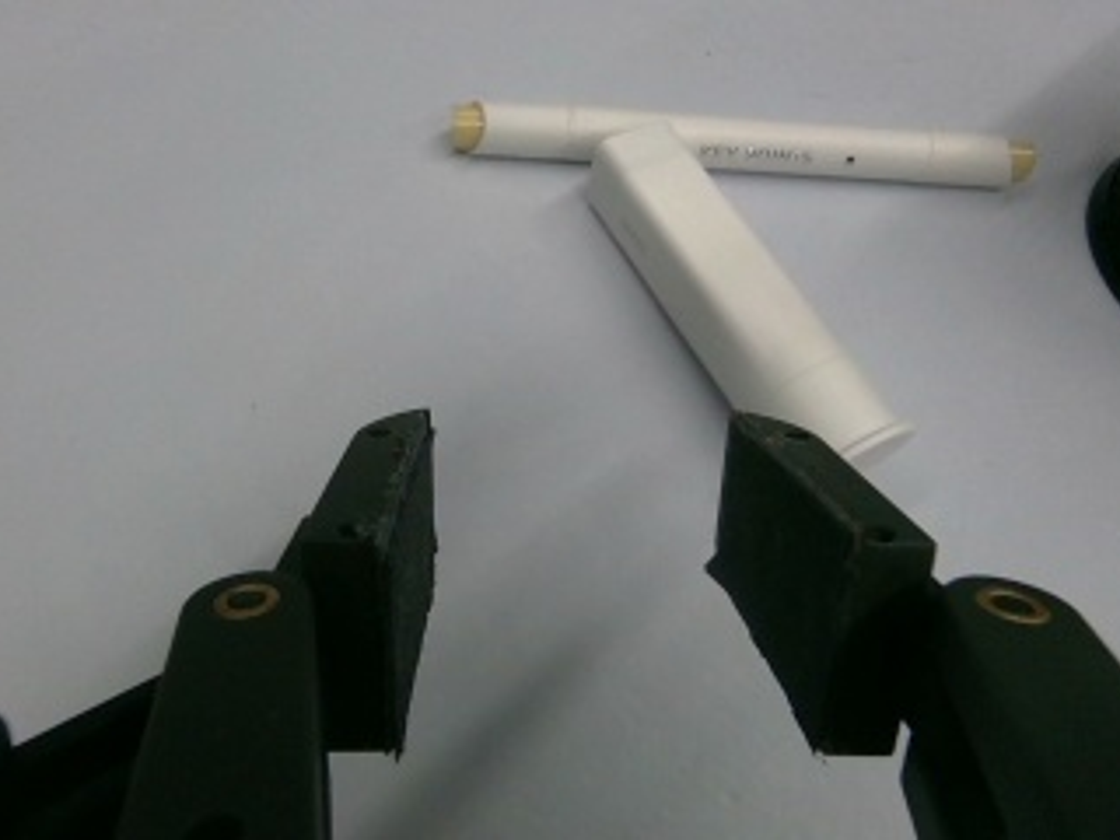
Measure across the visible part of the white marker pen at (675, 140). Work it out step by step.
Actual size ≈ 14.6 cm
Opposite edges: (452, 126), (1032, 163)
Size in pixels = sqrt((1032 - 452)^2 + (163 - 126)^2) = 581 px
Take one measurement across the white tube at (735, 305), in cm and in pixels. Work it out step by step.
Actual size ≈ 2.3 cm
Opposite edges: (688, 342), (779, 271)
Size in pixels = sqrt((779 - 688)^2 + (342 - 271)^2) = 115 px
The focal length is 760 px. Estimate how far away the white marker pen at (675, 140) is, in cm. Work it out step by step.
Distance from the camera = focal length * actual size / size in pixels = 760 * 14.6 / 581 = 19.1 cm
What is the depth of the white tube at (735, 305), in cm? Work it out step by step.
Distance from the camera = focal length * actual size / size in pixels = 760 * 2.3 / 115 = 15.2 cm
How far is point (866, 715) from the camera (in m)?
0.074
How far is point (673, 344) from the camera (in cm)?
17.3
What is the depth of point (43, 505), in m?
0.150
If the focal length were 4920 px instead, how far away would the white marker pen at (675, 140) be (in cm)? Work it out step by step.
Distance from the camera = focal length * actual size / size in pixels = 4920 * 14.6 / 581 = 123.6 cm
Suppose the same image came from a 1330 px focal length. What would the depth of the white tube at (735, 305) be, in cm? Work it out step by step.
Distance from the camera = focal length * actual size / size in pixels = 1330 * 2.3 / 115 = 26.6 cm
